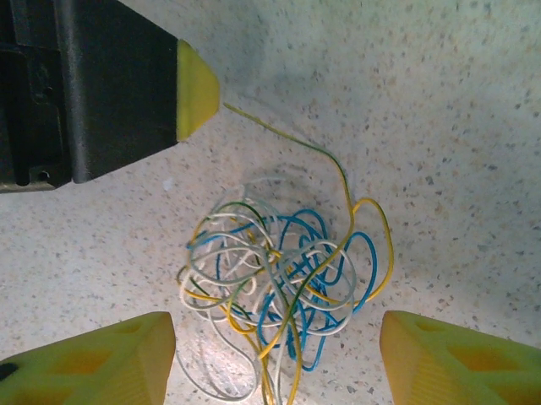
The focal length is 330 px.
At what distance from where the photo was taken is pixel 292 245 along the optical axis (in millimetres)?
190

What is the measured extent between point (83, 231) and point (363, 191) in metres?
0.213

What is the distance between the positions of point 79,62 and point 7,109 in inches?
0.96

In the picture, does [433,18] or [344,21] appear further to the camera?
[344,21]

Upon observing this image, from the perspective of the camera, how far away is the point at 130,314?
0.226m

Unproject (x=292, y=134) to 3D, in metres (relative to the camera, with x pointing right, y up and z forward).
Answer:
(0.013, 0.044, 0.202)

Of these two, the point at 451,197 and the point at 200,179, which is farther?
the point at 200,179

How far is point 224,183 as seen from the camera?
21.5 centimetres

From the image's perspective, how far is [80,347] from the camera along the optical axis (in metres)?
0.073

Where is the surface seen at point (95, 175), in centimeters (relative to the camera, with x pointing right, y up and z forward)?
(-5.7, 1.0, 10.7)

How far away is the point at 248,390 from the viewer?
0.186m

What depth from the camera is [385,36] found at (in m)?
0.189

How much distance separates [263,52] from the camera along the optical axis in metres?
0.220

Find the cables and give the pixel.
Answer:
(278, 278)

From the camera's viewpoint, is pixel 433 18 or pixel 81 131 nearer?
pixel 81 131

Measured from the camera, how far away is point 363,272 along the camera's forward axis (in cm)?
17.3

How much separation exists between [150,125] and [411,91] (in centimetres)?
14.0

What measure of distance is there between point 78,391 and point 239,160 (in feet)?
0.552
